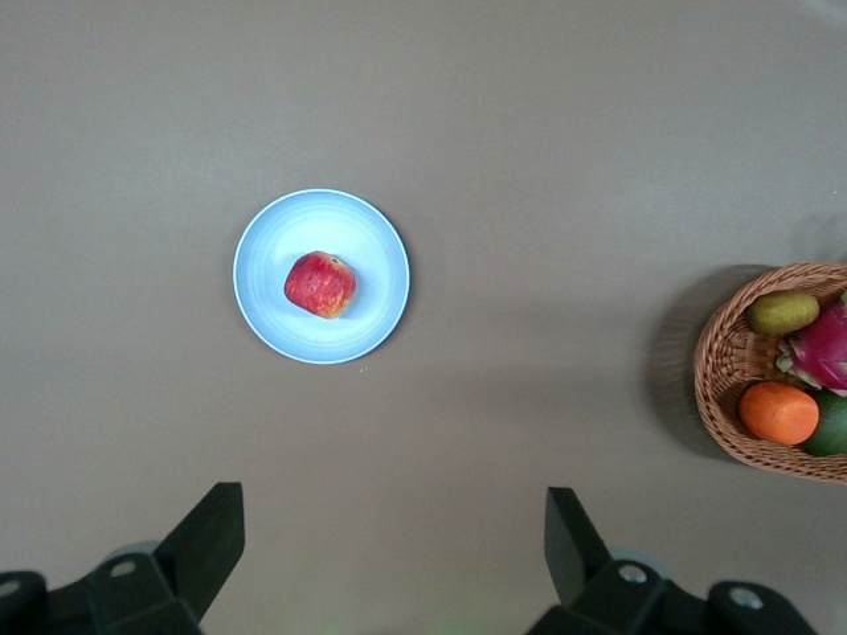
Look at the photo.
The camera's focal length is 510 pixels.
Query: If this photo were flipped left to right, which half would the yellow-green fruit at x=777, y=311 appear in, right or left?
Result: left
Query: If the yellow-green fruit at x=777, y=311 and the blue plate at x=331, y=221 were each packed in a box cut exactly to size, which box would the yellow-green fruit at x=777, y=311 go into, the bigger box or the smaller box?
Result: the smaller box
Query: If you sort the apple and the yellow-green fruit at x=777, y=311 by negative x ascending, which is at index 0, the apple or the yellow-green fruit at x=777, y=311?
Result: the yellow-green fruit
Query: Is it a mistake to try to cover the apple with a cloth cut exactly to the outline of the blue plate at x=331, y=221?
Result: no
